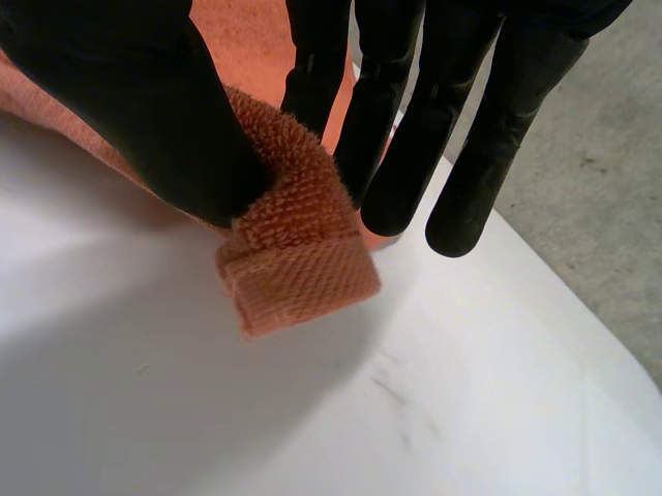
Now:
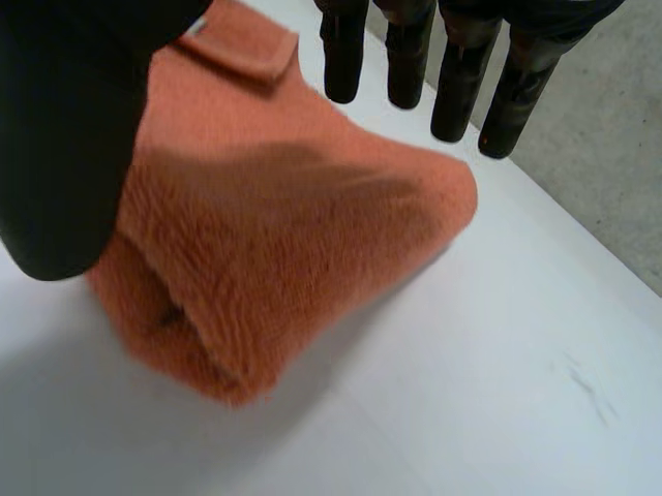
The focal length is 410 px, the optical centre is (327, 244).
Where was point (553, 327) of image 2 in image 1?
[380, 308]
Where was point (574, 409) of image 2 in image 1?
[354, 431]
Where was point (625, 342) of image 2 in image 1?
[501, 338]
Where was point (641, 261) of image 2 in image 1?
[556, 253]
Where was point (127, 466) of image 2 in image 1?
out of view
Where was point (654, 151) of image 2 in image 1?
[570, 124]
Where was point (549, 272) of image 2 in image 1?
[412, 244]
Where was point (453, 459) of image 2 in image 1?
out of view
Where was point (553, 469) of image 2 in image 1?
out of view
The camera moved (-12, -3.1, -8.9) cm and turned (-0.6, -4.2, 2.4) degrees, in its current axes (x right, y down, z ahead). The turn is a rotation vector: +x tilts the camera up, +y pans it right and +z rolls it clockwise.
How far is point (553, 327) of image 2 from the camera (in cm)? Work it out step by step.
Same point in image 1: (380, 308)
Lens distortion: small
With the camera's turn undone = (380, 308) rotated by (0.6, 4.2, -2.4) degrees = (413, 301)
Parallax in x = 413 − 553 = -140 px
Pixels from centre = 413 − 327 = 86 px
Depth = (focal length × move right − pixels from centre × move ahead) / parallax = (410 × (-12) − 86 × (-8.9)) / (-140) = (-4920 − (-765.4)) / (-140) = -4154.6 / (-140) = 29.7 cm
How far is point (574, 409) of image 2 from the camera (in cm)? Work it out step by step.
Same point in image 1: (354, 431)
Lens distortion: small
With the camera's turn undone = (354, 431) rotated by (0.6, 4.2, -2.4) degrees = (392, 425)
Parallax in x = 392 − 574 = -182 px
Pixels from centre = 392 − 327 = 65 px
Depth = (focal length × move right − pixels from centre × move ahead) / parallax = (410 × (-12) − 65 × (-8.9)) / (-182) = (-4920 − (-578.5)) / (-182) = -4341.5 / (-182) = 23.9 cm
